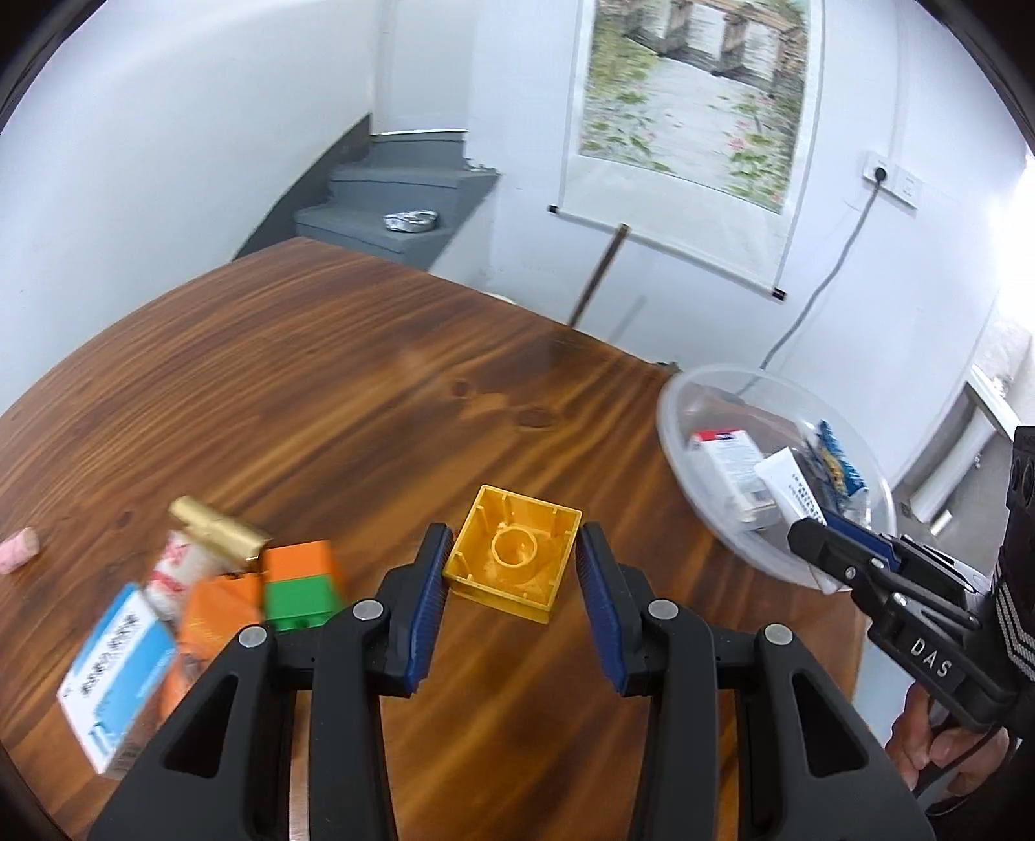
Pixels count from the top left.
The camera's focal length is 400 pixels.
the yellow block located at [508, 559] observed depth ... 11 centimetres.
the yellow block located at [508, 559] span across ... 3 centimetres.
